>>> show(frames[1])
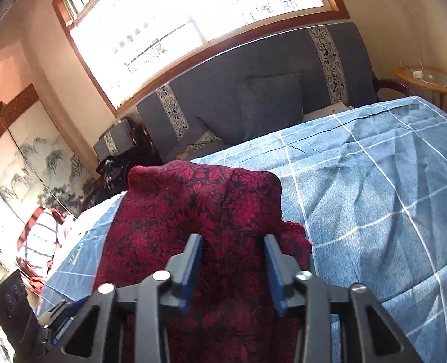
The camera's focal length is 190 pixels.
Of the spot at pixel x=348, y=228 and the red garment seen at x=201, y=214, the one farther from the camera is the spot at pixel x=348, y=228.
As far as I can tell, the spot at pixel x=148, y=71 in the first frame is 141 cm from the camera.
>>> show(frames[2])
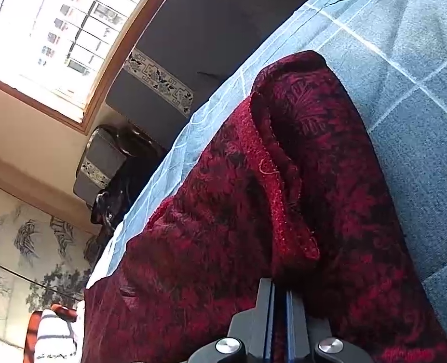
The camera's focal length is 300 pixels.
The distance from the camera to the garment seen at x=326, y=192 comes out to 10 cm.
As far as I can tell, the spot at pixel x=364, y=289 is 8 cm from the camera.
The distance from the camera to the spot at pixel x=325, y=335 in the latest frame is 8 cm.
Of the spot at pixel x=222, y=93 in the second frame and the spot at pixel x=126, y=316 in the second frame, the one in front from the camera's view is the spot at pixel x=126, y=316 in the second frame.
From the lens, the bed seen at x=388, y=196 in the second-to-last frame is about 16 cm away.
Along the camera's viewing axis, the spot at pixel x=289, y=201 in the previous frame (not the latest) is 23 cm out.
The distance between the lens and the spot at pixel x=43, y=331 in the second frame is 134 cm.
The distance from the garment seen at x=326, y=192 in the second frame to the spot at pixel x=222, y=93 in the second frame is 32 cm.
